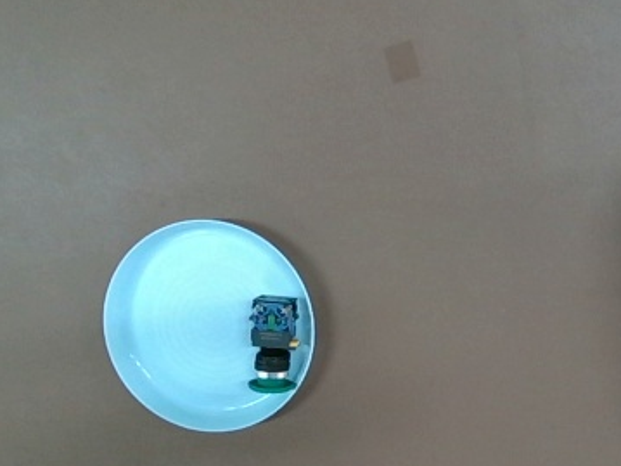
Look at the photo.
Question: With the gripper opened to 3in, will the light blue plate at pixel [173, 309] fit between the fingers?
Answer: no

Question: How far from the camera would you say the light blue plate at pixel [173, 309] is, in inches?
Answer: 23.0in

